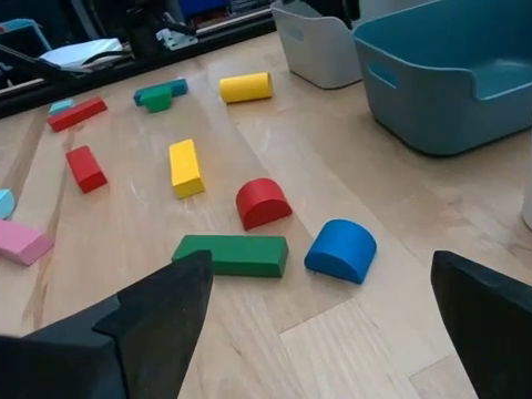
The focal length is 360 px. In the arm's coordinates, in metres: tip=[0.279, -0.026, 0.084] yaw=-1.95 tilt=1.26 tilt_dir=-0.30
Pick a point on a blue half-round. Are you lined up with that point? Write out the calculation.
Blue half-round: pixel (340, 248)
Spot straight below the gripper: (358, 391)
Gap right in the image: about 0.003 m
Gap up in the image: about 0.071 m
Image right, in the arm's axes = (cos(yaw), sin(yaw)) = (cos(-1.95), sin(-1.95)) = (-0.370, -0.929)
Image up, in the arm's axes = (-sin(yaw), cos(yaw)) = (0.929, -0.370)
Move = gap right * image right + gap up * image up = 0.003 * (-0.370, -0.929) + 0.071 * (0.929, -0.370) = (0.065, -0.029) m
Target = tip + move = (0.279, -0.026) + (0.065, -0.029) = (0.344, -0.055) m
Length of the move = sqrt(0.065^2 + (-0.029)^2) = 0.071 m
Lined up (within 0.02 m)? 0.071 >= 0.02, so no
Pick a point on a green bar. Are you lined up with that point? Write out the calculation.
Green bar: pixel (233, 254)
Spot straight below the gripper: (358, 391)
Gap right in the image: about -0.066 m
Gap up in the image: about 0.084 m
Image right, in the arm's axes = (cos(yaw), sin(yaw)) = (cos(-1.95), sin(-1.95)) = (-0.370, -0.929)
Image up, in the arm's axes = (-sin(yaw), cos(yaw)) = (0.929, -0.370)
Move = gap right * image right + gap up * image up = -0.066 * (-0.370, -0.929) + 0.084 * (0.929, -0.370) = (0.102, 0.030) m
Target = tip + move = (0.279, -0.026) + (0.102, 0.030) = (0.381, 0.004) m
Length of the move = sqrt(0.102^2 + 0.030^2) = 0.106 m
Lined up (within 0.02 m)? 0.106 >= 0.02, so no
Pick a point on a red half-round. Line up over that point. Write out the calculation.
Red half-round: pixel (263, 204)
Spot straight below the gripper: (358, 391)
Gap right in the image: about -0.046 m
Gap up in the image: about 0.124 m
Image right, in the arm's axes = (cos(yaw), sin(yaw)) = (cos(-1.95), sin(-1.95)) = (-0.370, -0.929)
Image up, in the arm's axes = (-sin(yaw), cos(yaw)) = (0.929, -0.370)
Move = gap right * image right + gap up * image up = -0.046 * (-0.370, -0.929) + 0.124 * (0.929, -0.370) = (0.132, -0.003) m
Target = tip + move = (0.279, -0.026) + (0.132, -0.003) = (0.411, -0.029) m
Length of the move = sqrt(0.132^2 + (-0.003)^2) = 0.132 m
Lined up before moving (within 0.02 m)? 0.132 >= 0.02, so no
